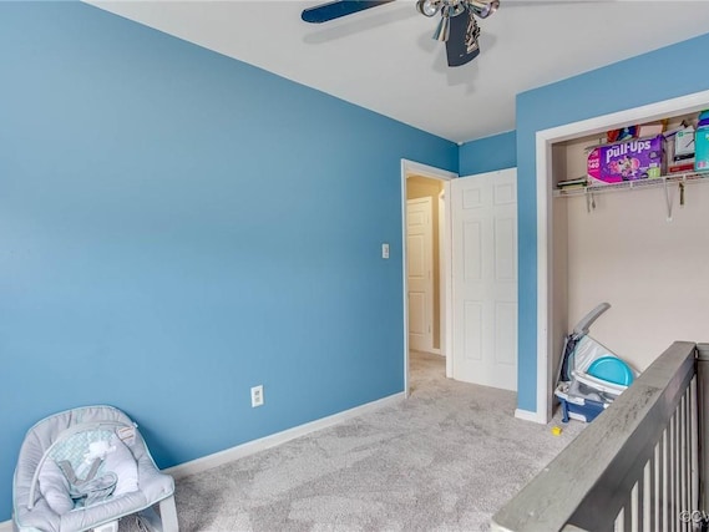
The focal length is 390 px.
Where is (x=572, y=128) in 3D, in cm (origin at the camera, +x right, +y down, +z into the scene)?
(146, -92, 262)

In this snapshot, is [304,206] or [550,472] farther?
[304,206]

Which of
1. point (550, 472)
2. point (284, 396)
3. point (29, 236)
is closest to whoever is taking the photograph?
point (550, 472)

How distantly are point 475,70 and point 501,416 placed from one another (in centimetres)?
244

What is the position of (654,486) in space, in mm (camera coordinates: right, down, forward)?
(705, 518, 918)

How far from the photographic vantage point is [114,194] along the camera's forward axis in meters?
1.95

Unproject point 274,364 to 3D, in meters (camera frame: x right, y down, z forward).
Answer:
(-0.52, 0.64, 2.58)

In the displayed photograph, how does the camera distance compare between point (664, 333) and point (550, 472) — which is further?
point (664, 333)

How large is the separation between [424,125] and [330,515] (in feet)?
9.89

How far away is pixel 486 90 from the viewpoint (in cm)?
279

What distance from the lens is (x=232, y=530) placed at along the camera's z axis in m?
1.75

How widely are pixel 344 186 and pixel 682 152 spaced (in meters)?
2.24

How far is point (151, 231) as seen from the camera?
6.78 feet

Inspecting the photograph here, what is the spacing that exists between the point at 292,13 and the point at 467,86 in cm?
135

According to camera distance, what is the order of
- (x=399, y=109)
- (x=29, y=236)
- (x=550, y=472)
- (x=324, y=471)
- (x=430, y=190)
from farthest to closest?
(x=430, y=190) > (x=399, y=109) > (x=324, y=471) > (x=29, y=236) > (x=550, y=472)

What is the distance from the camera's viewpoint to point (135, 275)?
2016 mm

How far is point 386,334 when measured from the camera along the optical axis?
10.8 feet

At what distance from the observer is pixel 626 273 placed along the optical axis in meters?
3.00

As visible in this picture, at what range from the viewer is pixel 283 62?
7.95 ft

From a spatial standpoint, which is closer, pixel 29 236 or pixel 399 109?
pixel 29 236

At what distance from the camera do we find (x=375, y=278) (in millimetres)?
3201

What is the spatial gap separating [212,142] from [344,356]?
1.73 metres

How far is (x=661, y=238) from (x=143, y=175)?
3.42 metres
